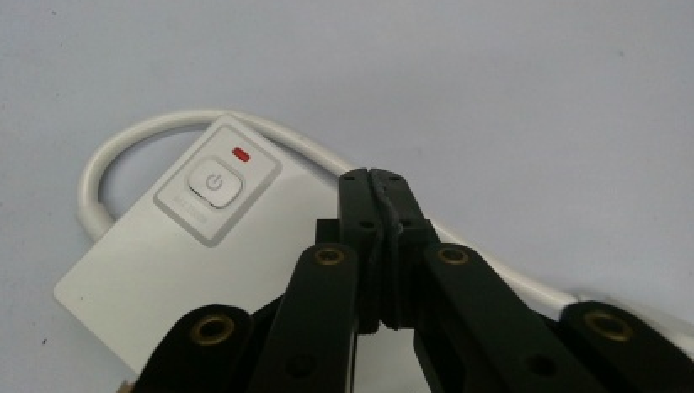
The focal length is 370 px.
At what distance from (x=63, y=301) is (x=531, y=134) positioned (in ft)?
0.643

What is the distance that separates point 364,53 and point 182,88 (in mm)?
88

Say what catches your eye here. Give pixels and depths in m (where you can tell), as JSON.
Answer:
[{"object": "red light", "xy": [240, 152], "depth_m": 0.131}, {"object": "power strip", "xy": [157, 274], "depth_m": 0.118}, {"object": "cable", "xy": [140, 134]}]

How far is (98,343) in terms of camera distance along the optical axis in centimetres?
13.2

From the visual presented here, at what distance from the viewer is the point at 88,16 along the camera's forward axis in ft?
0.580

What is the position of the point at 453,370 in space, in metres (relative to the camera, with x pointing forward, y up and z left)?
(0.065, -0.031, -0.019)

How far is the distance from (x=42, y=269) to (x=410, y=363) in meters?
0.142

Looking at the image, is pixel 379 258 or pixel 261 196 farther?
pixel 261 196

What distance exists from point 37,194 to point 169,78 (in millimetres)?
73

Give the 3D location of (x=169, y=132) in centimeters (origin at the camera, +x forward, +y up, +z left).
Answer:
(16.0, 2.8, 7.8)

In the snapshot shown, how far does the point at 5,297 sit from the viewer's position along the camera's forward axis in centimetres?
13.5

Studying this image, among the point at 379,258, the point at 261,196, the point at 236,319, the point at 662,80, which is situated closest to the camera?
the point at 236,319

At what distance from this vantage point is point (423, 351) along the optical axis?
75 millimetres

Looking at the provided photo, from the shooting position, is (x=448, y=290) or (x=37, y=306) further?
(x=37, y=306)

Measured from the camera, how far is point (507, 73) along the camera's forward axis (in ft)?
0.598

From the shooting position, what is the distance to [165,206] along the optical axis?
0.406 feet

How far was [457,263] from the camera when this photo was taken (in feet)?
0.233

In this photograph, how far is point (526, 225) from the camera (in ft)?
0.519
